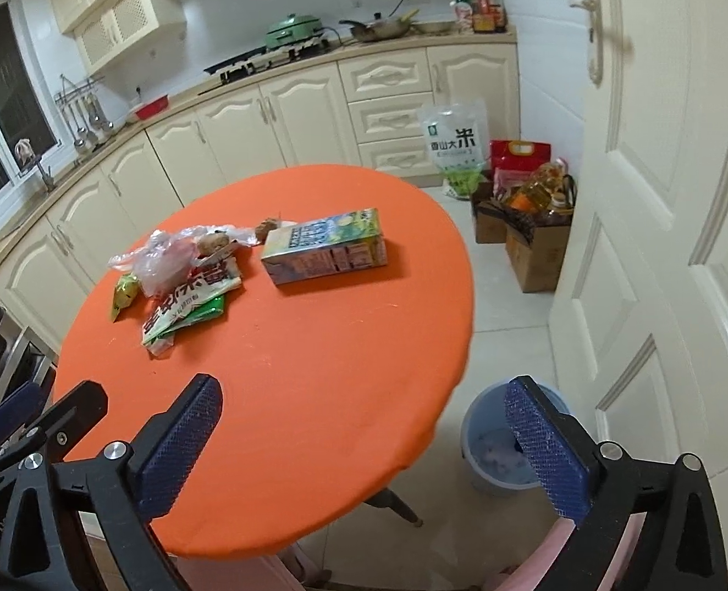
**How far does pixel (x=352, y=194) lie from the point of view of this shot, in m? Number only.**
0.438

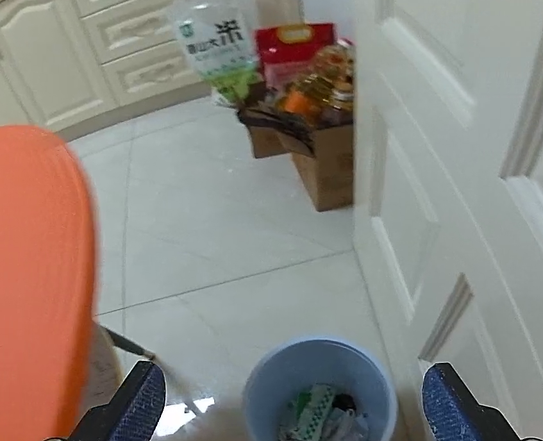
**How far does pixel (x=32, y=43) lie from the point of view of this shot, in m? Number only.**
1.244

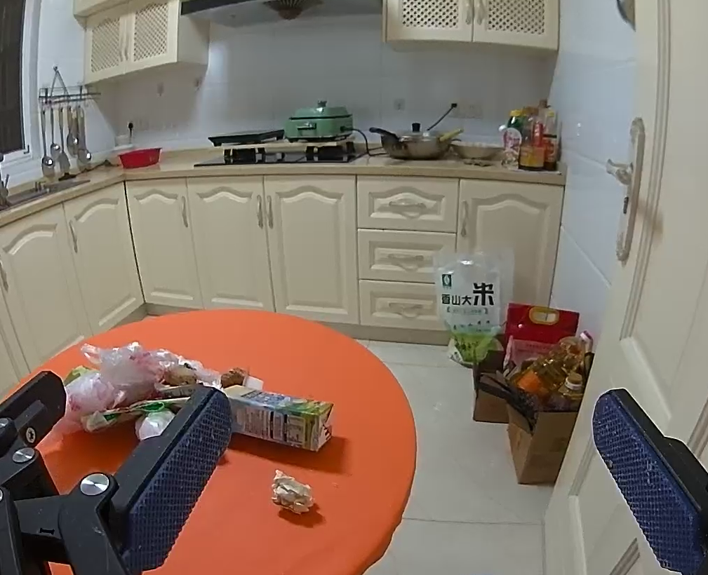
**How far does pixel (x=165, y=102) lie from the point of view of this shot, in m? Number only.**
2.360

